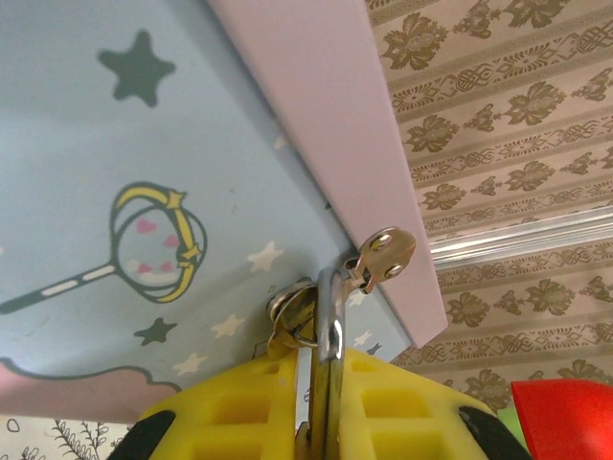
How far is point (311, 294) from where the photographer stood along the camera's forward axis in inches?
3.02

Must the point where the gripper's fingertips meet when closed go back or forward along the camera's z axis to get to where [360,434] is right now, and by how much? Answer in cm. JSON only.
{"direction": "back", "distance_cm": 3.7}

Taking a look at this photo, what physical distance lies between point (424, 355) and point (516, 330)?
15.9 centimetres

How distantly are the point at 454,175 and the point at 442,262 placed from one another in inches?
8.17

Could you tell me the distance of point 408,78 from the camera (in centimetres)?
46.6

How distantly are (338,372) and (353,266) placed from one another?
0.02 m

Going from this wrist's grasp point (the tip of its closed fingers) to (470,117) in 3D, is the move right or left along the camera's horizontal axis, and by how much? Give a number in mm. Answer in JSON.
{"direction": "right", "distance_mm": 220}

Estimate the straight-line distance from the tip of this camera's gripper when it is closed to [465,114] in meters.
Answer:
0.50

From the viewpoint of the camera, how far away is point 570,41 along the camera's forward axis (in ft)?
1.40

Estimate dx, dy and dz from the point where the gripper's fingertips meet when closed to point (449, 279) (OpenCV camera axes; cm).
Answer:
(27.1, 6.1, 63.3)

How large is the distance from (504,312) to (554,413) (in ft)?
1.17

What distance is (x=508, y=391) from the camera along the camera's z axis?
0.58 m

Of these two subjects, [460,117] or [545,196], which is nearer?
[460,117]

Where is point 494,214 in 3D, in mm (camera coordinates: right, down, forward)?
(335, -30, 673)

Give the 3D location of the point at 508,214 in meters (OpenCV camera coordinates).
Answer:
(0.360, -0.030, 0.673)

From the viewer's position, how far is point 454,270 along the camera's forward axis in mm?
733

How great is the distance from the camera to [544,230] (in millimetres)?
682

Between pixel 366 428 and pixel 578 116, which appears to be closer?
pixel 366 428

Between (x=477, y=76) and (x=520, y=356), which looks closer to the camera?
(x=477, y=76)

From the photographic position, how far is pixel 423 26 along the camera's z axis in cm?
41.6

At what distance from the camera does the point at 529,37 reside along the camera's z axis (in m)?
0.42

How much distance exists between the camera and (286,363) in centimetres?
8.2

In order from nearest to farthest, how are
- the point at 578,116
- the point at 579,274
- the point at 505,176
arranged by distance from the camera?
the point at 578,116, the point at 505,176, the point at 579,274

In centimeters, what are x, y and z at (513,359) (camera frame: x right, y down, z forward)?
(33.2, 21.0, 60.2)

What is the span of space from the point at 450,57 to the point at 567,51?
0.443 feet

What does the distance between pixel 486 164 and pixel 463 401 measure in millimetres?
585

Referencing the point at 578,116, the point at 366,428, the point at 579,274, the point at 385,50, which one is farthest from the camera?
the point at 579,274
